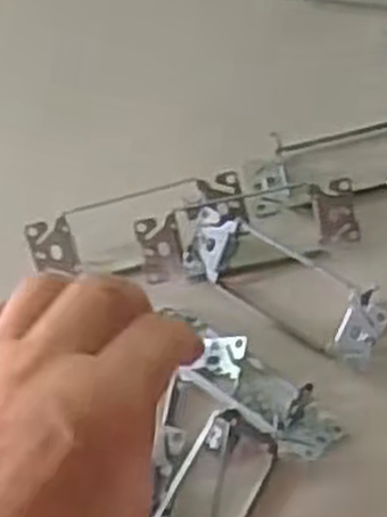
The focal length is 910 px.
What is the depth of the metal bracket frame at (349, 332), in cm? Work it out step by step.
Endpoints: (190, 239), (380, 337)
Actual size ≈ 10.1 cm
Size in pixels = √((380 − 190)² + (337 − 239)²) = 214 px
Distance = focal length × actual size ÷ size in pixels = 910 × 10.1 ÷ 214 = 42.9 cm
